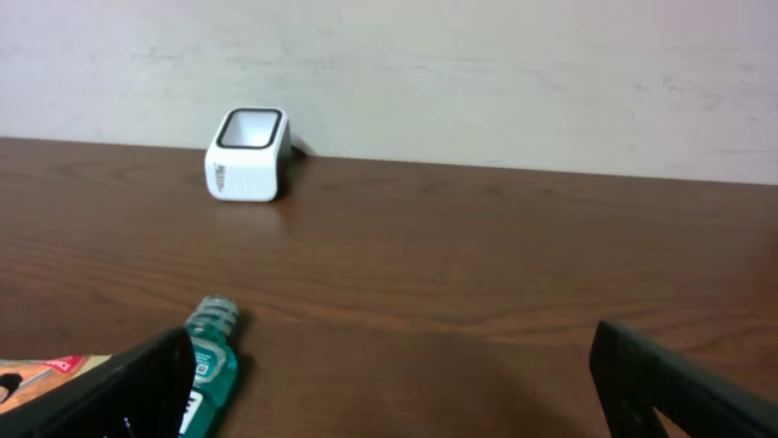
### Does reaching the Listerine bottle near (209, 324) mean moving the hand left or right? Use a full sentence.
For alignment with the Listerine bottle near (209, 324), the direction of travel is left.

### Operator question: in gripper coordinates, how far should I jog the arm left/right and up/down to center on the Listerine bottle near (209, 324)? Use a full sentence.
Aligning the claw with the Listerine bottle near (209, 324) in the gripper frame takes 12.6 centimetres to the left and 11.5 centimetres down.

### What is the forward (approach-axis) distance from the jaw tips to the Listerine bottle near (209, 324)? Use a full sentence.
For the fingertips to be even with the Listerine bottle near (209, 324), the arm must advance 15.1 centimetres.

